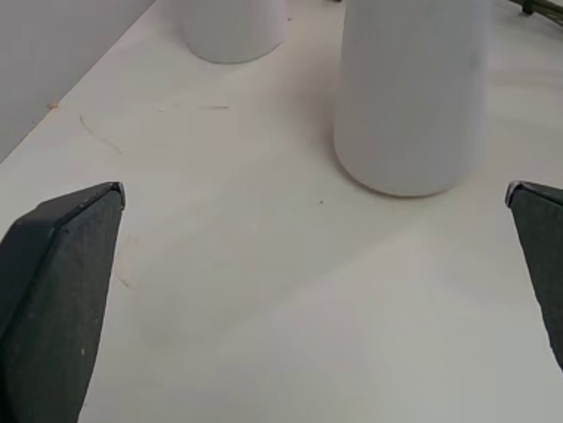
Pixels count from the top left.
> What distance is there between pixel 170,249 and pixel 415,141? Use inches.
My estimate is 5.4 in.
> For this image, is pixel 170,249 less than 5 in away from the camera?
no
> Range to pixel 367,98? Use inches.
About 10.9 in.
> From the camera's point of view, is pixel 247,191 or pixel 262,42 farther away?
Pixel 262,42 is more distant.
> Calculate the distance from pixel 387,315 to pixel 367,98. Use inches.
About 4.0 in.
